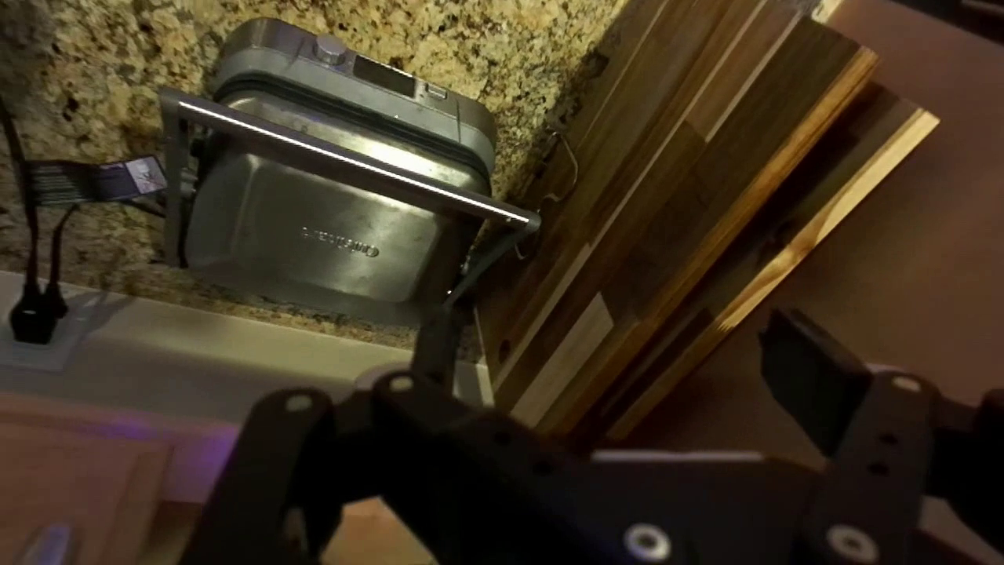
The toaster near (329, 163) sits 49.4 cm from the camera.
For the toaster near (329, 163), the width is 32.7 cm.
